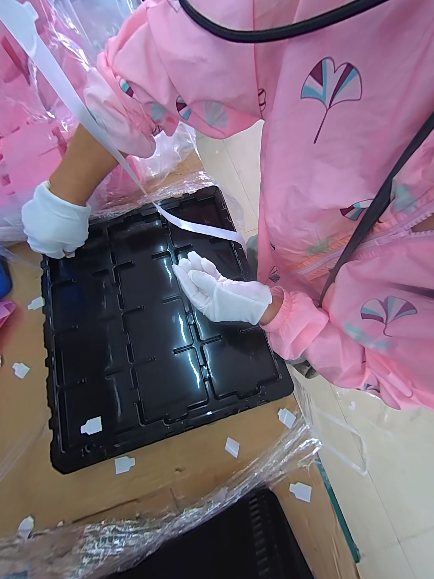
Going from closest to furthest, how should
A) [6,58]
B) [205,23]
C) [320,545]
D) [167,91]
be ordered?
[205,23]
[167,91]
[320,545]
[6,58]

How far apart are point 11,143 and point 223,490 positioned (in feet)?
2.066

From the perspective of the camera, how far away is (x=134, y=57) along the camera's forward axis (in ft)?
0.636

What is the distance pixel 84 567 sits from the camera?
213mm

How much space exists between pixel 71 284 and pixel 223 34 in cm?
35.9

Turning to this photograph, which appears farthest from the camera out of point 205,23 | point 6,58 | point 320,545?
point 6,58

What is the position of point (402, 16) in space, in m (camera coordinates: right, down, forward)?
(0.106, -0.156, 0.109)

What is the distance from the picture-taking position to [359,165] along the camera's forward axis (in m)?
0.165

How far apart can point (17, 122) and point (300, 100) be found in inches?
18.96

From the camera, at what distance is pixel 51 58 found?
0.189 meters

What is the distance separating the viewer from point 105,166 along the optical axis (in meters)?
0.261

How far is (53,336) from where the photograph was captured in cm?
29.3

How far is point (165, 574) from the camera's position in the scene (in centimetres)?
29.3

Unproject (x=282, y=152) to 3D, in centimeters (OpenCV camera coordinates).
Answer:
(6.5, -13.4, 18.7)

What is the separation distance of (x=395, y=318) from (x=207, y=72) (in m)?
0.288

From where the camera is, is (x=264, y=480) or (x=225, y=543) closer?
(x=264, y=480)

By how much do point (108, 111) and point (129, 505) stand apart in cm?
48.8

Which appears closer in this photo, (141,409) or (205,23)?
(205,23)

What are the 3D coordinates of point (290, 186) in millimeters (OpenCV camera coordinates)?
(82, -116, 214)

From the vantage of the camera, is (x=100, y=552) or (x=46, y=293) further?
(x=46, y=293)

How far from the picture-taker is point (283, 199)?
22.8cm

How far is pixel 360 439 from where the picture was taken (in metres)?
0.893

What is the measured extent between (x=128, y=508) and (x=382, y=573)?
141.1 centimetres
